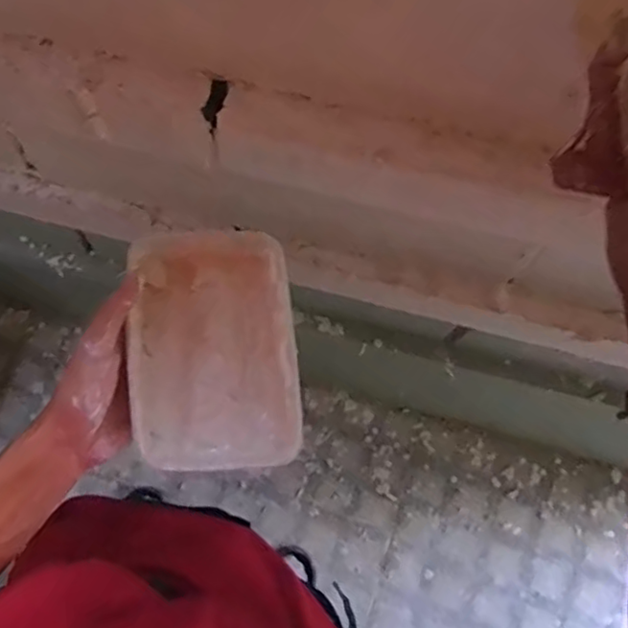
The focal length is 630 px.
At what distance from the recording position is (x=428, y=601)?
57.33 inches

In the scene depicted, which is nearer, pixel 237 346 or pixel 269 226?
pixel 237 346

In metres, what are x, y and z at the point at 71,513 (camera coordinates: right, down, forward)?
(-0.209, 0.171, 0.534)

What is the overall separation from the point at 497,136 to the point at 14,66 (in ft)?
1.416

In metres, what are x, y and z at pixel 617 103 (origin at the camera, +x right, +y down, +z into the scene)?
(0.144, -0.102, 0.317)

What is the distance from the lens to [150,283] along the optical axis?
46.8cm

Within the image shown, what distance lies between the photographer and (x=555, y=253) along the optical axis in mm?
702

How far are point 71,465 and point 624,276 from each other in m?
0.356

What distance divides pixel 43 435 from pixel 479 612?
1.313 m

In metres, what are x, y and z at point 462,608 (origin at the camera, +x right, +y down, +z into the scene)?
(0.315, 0.635, 1.456)

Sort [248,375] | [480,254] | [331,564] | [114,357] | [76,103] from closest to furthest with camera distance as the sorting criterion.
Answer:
[114,357]
[248,375]
[76,103]
[480,254]
[331,564]

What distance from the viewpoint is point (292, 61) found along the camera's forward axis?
52.9cm

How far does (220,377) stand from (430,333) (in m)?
0.644

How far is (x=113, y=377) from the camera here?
1.350 ft

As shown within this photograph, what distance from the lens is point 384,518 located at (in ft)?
4.918

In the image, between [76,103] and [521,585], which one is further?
[521,585]

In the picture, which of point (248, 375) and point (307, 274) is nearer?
point (248, 375)

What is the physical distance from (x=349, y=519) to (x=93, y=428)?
117.8 cm

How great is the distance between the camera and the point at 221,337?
1.524ft

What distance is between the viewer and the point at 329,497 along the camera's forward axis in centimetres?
151.1

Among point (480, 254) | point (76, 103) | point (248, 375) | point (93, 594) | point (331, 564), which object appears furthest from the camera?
point (331, 564)

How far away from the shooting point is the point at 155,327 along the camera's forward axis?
1.530 ft

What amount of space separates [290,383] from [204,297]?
0.301 ft
